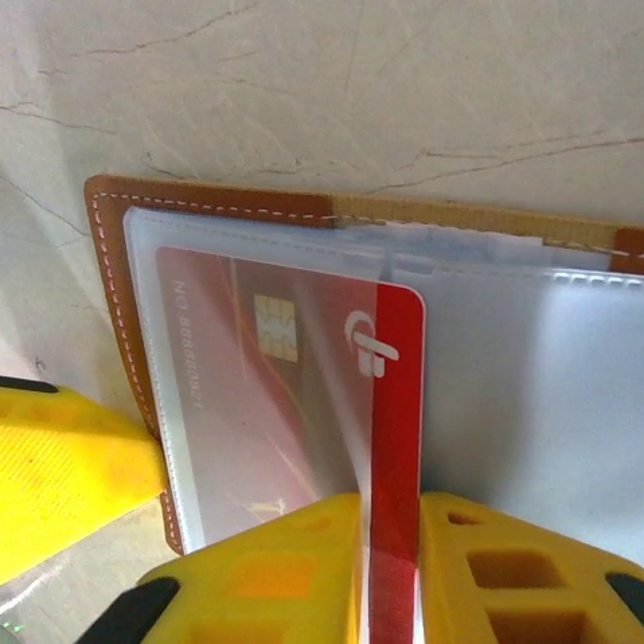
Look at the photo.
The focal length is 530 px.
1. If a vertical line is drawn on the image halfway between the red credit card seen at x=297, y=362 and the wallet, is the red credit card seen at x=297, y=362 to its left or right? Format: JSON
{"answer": "left"}
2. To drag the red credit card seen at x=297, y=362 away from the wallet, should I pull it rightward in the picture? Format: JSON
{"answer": "no"}
